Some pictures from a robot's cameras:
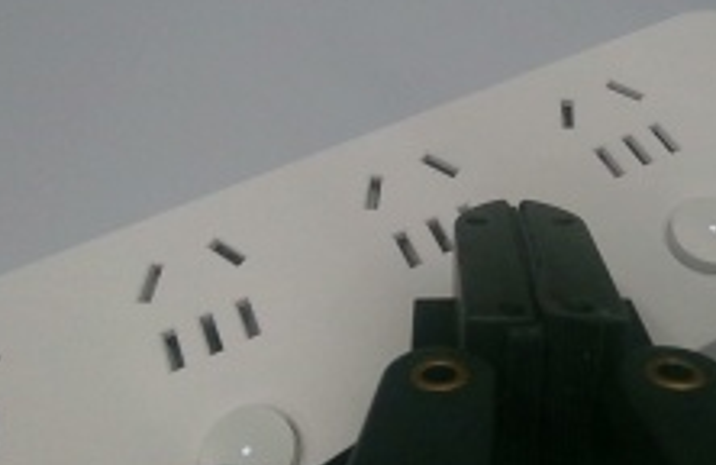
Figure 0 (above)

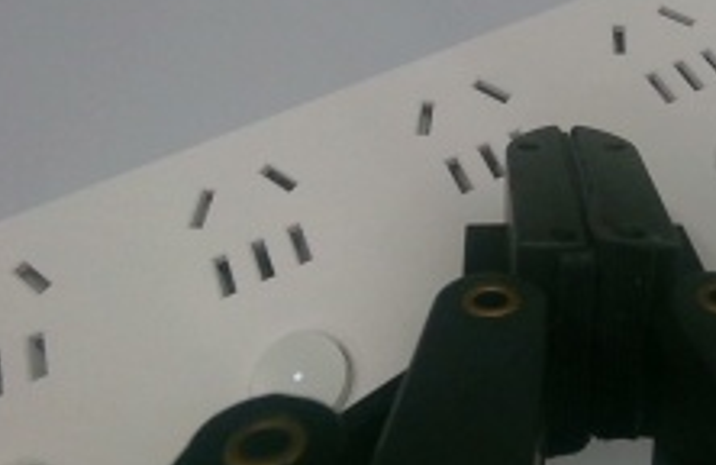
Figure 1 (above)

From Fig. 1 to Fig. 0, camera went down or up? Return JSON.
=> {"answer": "up"}
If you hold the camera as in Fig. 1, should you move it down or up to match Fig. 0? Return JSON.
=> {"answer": "up"}
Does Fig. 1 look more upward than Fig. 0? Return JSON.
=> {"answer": "no"}
